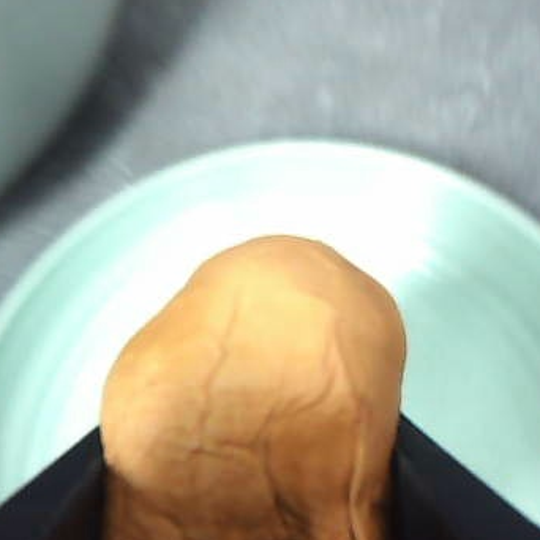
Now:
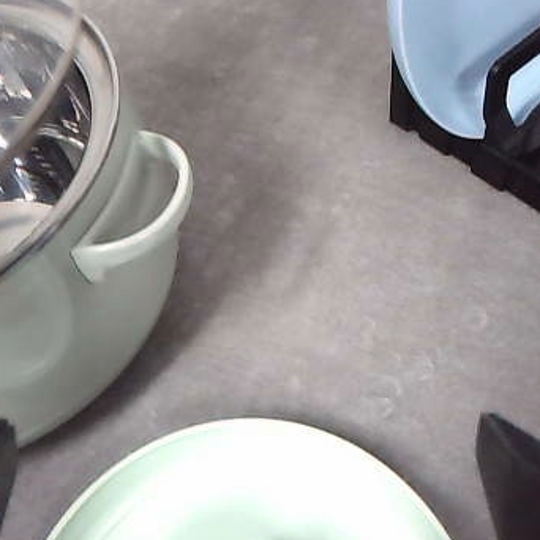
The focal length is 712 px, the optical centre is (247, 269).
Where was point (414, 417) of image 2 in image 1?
[513, 113]
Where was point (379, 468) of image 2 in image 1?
[463, 185]
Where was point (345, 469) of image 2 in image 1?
[407, 199]
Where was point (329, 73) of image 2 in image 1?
out of view
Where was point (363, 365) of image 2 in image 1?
[428, 51]
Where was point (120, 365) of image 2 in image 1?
[57, 96]
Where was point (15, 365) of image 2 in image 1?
out of view
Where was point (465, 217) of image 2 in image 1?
out of view
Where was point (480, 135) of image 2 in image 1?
out of view
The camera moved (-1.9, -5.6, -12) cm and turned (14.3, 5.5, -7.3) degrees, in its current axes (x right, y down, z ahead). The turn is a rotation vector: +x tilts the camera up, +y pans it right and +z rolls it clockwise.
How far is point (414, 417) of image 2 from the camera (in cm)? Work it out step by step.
In image 1: (513, 113)
Lens distortion: small
With the camera's turn undone = (513, 113) rotated by (-14.3, -5.5, 7.3) degrees = (439, 324)
Shift in y = 324 - 417 = -93 px
Pixels from centre = 324 - 269 = 55 px
Depth = (focal length * move down - pixels from centre * move ahead) / shift = (712 * (-5.6) - 55 * (-12)) / (-93) = (-3987.2 - (-660)) / (-93) = -3327.2 / (-93) = 35.8 cm
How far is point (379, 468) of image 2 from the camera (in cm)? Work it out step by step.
In image 1: (463, 185)
Lens distortion: small
With the camera's turn undone = (463, 185) rotated by (-14.3, -5.5, 7.3) degrees = (389, 387)
Shift in y = 387 - 468 = -81 px
Pixels from centre = 387 - 269 = 118 px
Depth = (focal length * move down - pixels from centre * move ahead) / shift = (712 * (-5.6) - 118 * (-12)) / (-81) = (-3987.2 - (-1416)) / (-81) = -2571.2 / (-81) = 31.7 cm
